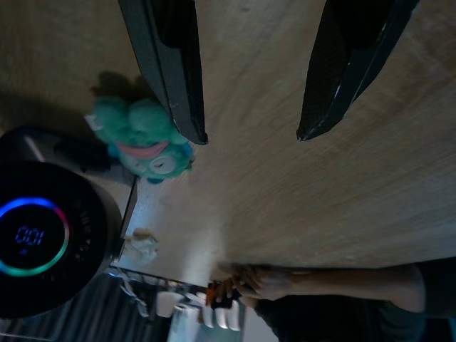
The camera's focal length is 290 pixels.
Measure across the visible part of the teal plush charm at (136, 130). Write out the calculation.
True size ≈ 9.1 cm
Endpoints: (111, 96), (171, 177)
Size in the image = √((171 - 111)² + (177 - 96)²) = 101 px
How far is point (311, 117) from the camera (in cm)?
9.8
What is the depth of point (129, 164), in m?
0.264
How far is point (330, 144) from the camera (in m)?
0.260
